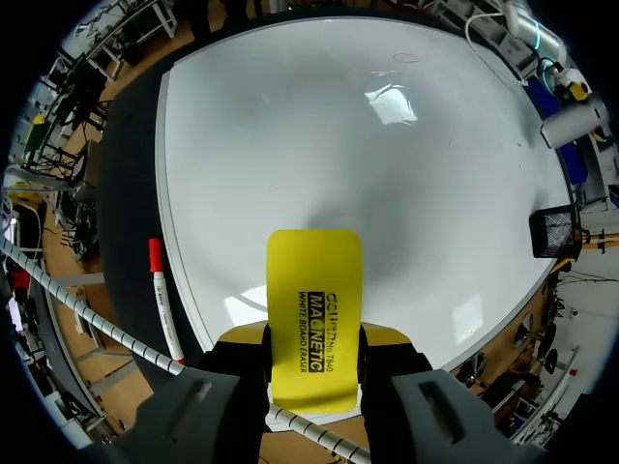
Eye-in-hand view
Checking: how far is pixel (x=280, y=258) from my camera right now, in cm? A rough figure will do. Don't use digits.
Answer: Nine centimetres
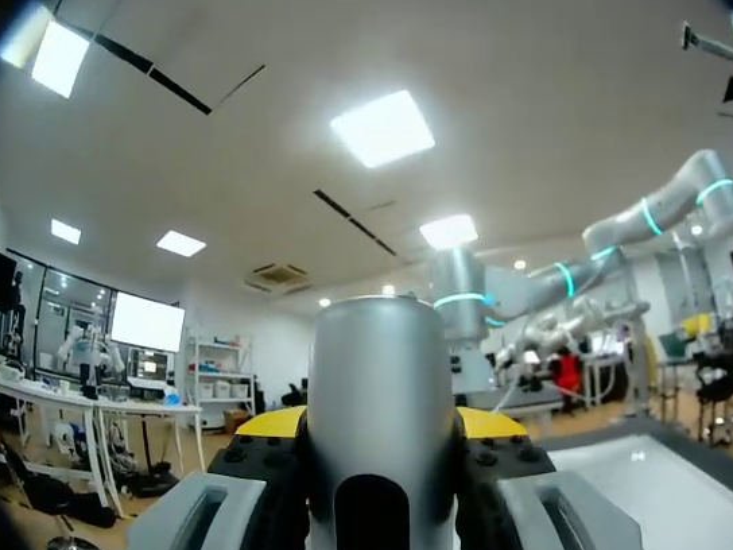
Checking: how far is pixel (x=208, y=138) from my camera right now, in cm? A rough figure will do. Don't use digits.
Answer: One hundred eighty-two centimetres
